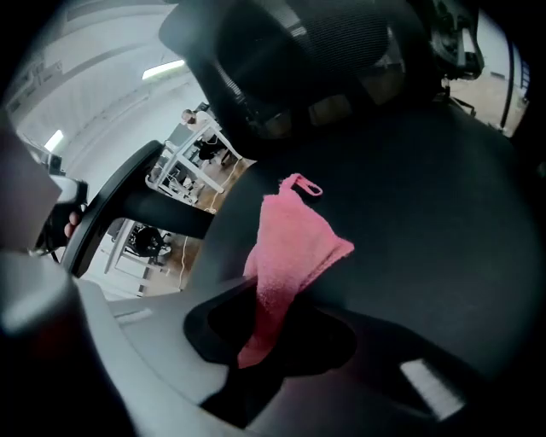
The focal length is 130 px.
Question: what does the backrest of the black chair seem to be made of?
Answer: black mesh, with a plastic frame

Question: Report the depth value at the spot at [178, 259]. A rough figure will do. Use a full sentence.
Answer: Seen from the camera, the spot at [178, 259] lies at a depth of 142 centimetres.

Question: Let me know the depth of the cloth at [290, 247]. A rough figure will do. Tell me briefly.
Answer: The cloth at [290, 247] sits 9 centimetres from the camera.

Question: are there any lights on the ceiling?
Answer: yes, there are bright lights on the ceiling in the background.

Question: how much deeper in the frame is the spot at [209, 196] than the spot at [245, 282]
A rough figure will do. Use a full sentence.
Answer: Seen from the camera, the spot at [209, 196] lies further off than the spot at [245, 282] by about 176 centimetres.

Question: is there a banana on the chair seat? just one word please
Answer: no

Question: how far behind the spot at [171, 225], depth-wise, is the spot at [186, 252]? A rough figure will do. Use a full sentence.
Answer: Along the optical axis, the spot at [186, 252] is offset behind the spot at [171, 225] by 120 centimetres.

